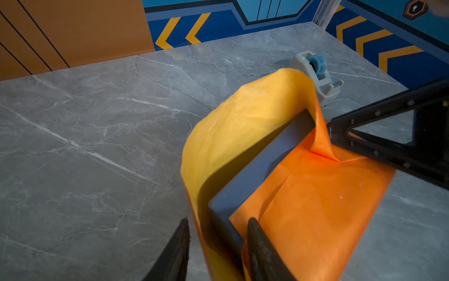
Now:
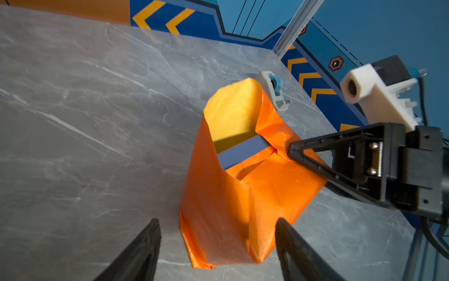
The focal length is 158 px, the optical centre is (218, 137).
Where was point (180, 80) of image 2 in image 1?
[202, 91]
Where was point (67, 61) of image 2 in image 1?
[106, 101]
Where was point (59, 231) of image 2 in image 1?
[102, 260]
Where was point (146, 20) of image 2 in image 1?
[167, 40]
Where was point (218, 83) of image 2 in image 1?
[243, 83]
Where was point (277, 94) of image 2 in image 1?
[321, 77]
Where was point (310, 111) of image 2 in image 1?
[379, 85]
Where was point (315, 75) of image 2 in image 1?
[382, 33]
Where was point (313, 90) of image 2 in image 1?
[380, 55]
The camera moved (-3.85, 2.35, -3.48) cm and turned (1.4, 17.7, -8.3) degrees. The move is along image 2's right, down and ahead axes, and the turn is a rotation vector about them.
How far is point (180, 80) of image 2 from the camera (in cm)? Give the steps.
Same point in image 1: (202, 91)
Lens distortion: small
With the camera's turn undone = (202, 91) rotated by (-1.4, -17.7, 8.3) degrees = (157, 86)
Parallax in x = 157 - 180 = -23 px
Pixels from centre = 157 - 218 = -61 px
Depth = (focal length * move right - pixels from centre * move ahead) / parallax = (158 * (-3.85) - (-61) * (-3.48)) / (-23) = (-608.3 - 212.28) / (-23) = -820.58 / (-23) = 35.7 cm
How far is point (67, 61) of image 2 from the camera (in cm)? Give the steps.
Same point in image 1: (106, 101)
Lens distortion: small, but non-square pixels can throw off triangulation
Estimated depth ≈ 26.6 cm
